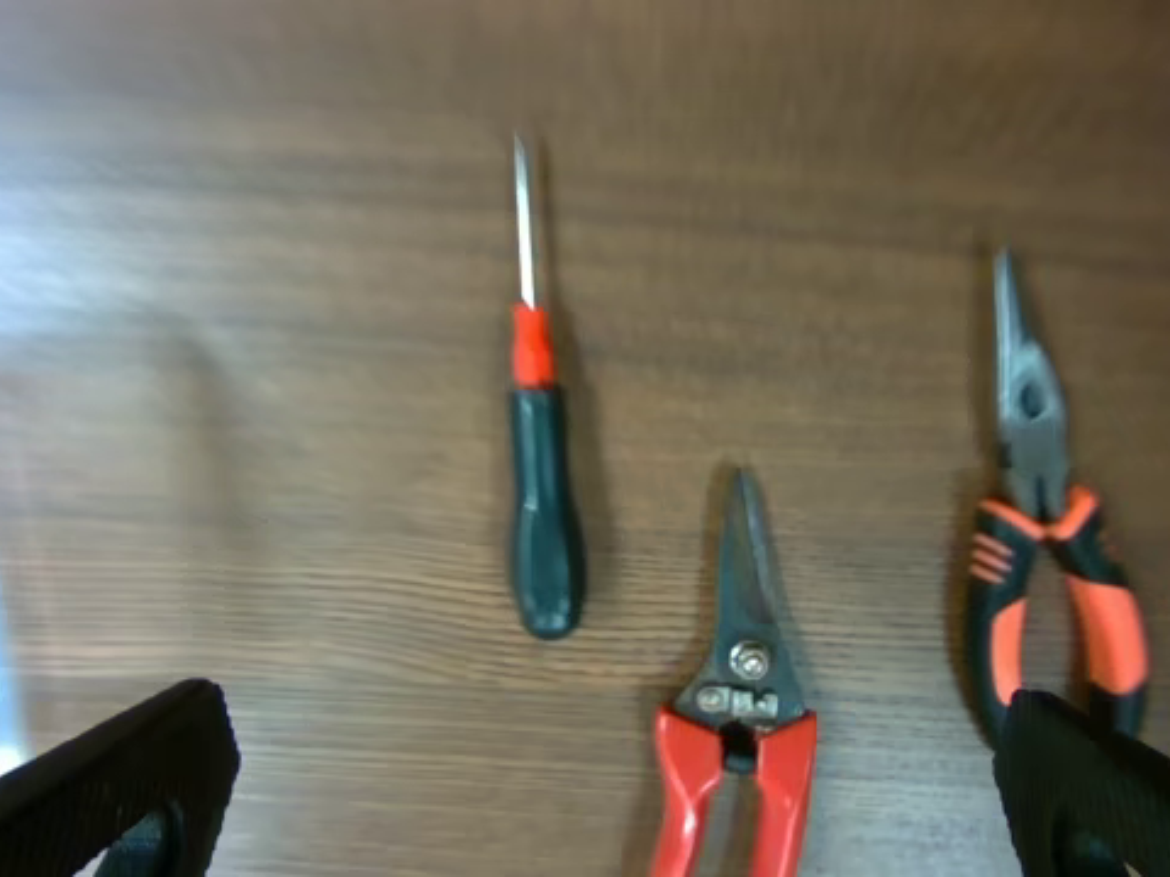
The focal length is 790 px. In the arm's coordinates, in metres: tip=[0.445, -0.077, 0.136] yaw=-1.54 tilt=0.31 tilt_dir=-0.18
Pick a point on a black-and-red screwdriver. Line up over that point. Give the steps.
Black-and-red screwdriver: at (549, 537)
Going straight down, the gripper lands at: (584, 487)
Gap right in the image ≈ -0.010 m
Gap up in the image ≈ -0.012 m
Image right, in the arm's axes = (cos(yaw), sin(yaw)) = (cos(-1.54), sin(-1.54)) = (0.031, -1.000)
Image up, in the arm's axes = (-sin(yaw), cos(yaw)) = (1.000, 0.031)
Move = gap right · image right + gap up · image up = -0.010 · (0.031, -1.000) + (-0.012) · (1.000, 0.031) = (-0.012, 0.010) m
New position = tip + move = (0.445, -0.077) + (-0.012, 0.010) = (0.433, -0.067) m
Length of the move = √((-0.012)² + 0.010²) = 0.016 m
Already lined up (within 0.02 m)? 0.016 < 0.02, so yes
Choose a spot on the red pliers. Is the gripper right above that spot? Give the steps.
Red pliers: at (737, 722)
Going straight down, the gripper lands at: (584, 487)
Gap right in the image ≈ 0.048 m
Gap up in the image ≈ -0.074 m
Image right, in the arm's axes = (cos(yaw), sin(yaw)) = (cos(-1.54), sin(-1.54)) = (0.031, -1.000)
Image up, in the arm's axes = (-sin(yaw), cos(yaw)) = (1.000, 0.031)
Move = gap right · image right + gap up · image up = 0.048 · (0.031, -1.000) + (-0.074) · (1.000, 0.031) = (-0.073, -0.050) m
New position = tip + move = (0.445, -0.077) + (-0.073, -0.050) = (0.372, -0.127) m
Length of the move = √((-0.073)² + (-0.050)²) = 0.088 m
Lined up (within 0.02 m)? 0.088 ≥ 0.02, so no
